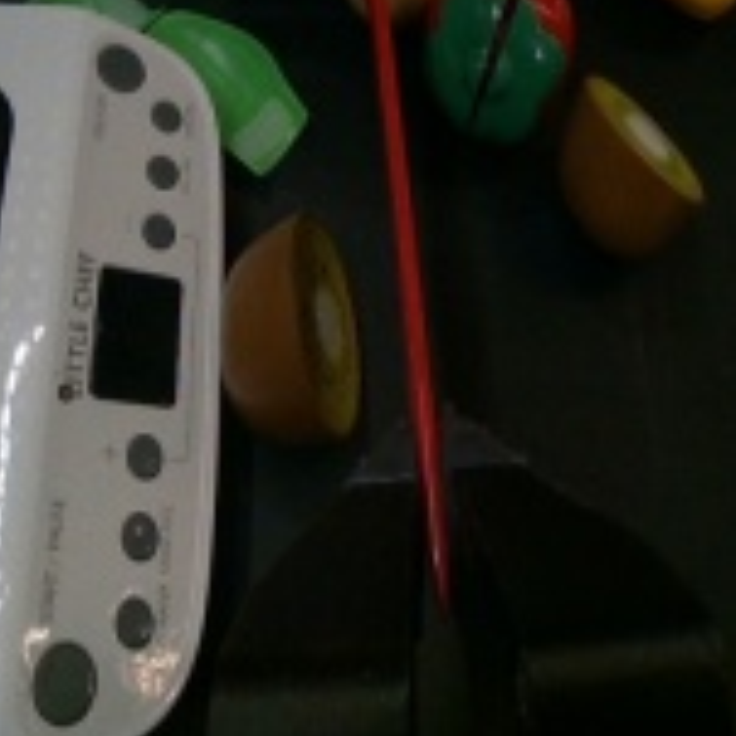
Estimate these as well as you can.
**Depth reading at the point at [319, 148] in centimetres? Number only.**
24.2

**Depth reading at the point at [202, 402] in centimetres? Number only.**
19.0

**Depth reading at the point at [606, 51] in centimetres? Number only.**
26.7

**Depth reading at the point at [75, 509] in centimetres? Number only.**
17.1

**Depth reading at the point at [465, 143] in centimetres? Number only.**
24.9

